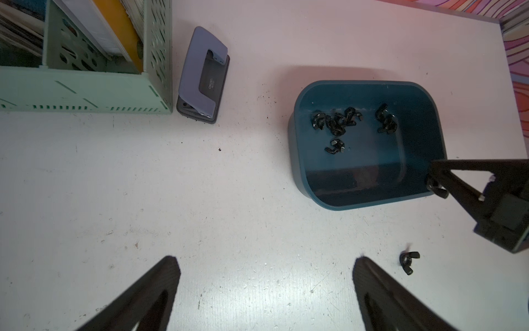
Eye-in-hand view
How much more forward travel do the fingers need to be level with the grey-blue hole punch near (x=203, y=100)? 190 mm
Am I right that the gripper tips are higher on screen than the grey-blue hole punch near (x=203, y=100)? no
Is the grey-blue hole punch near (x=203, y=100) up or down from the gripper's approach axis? up
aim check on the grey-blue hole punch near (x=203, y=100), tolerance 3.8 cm no
